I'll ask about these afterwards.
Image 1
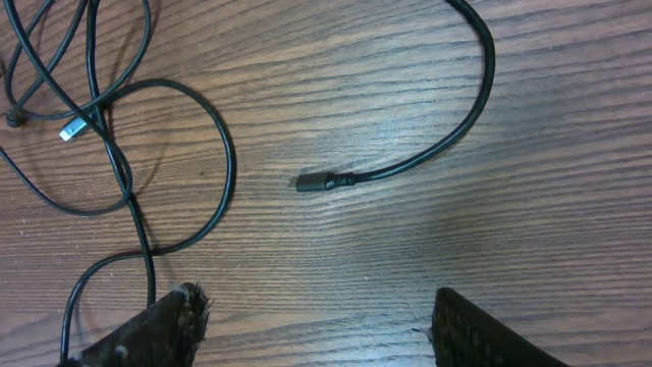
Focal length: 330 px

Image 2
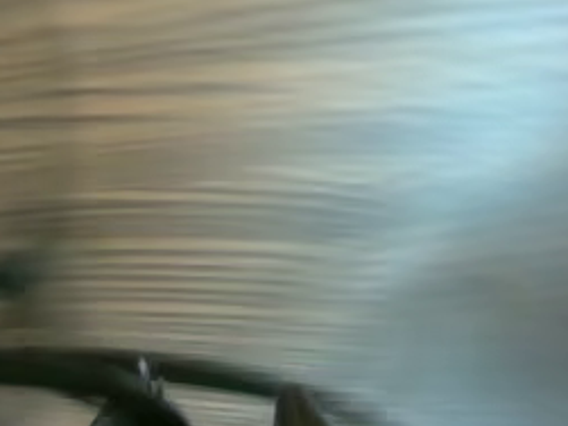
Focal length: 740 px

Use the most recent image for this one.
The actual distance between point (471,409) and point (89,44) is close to 16.7 centimeters.
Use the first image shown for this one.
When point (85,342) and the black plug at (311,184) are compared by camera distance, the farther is point (85,342).
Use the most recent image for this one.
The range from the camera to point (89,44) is 24.6 centimeters.
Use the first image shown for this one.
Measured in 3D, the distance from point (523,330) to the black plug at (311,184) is 14.0 centimeters.
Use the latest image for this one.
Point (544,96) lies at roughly 20.2 centimeters from the camera.
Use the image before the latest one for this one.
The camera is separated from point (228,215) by 21.9 centimeters.
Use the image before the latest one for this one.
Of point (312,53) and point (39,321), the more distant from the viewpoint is point (39,321).
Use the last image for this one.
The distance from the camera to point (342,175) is 22.2 centimeters.
